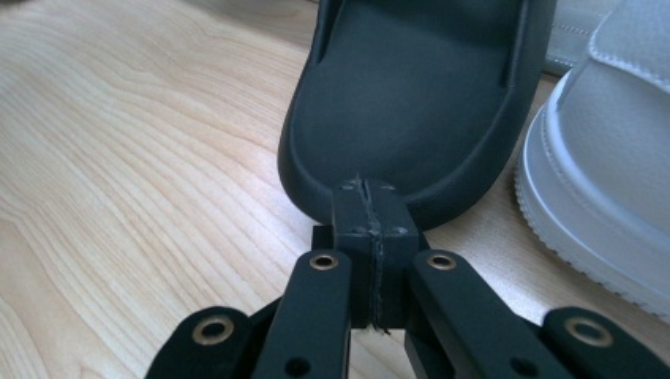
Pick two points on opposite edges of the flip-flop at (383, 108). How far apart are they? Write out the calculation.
True span: about 8.1 cm
Edge pixels: (292, 104), (525, 116)
Span in the image = sqrt((525 - 292)^2 + (116 - 104)^2) = 233 px
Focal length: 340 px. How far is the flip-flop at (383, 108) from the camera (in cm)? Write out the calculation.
Distance = focal length * true span / span in the image = 340 * 8.1 / 233 = 11.8 cm
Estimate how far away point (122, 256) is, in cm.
16.8
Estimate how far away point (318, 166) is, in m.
0.111
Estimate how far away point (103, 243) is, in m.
0.174
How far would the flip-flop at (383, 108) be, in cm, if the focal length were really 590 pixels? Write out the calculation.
Distance = focal length * true span / span in the image = 590 * 8.1 / 233 = 20.5 cm
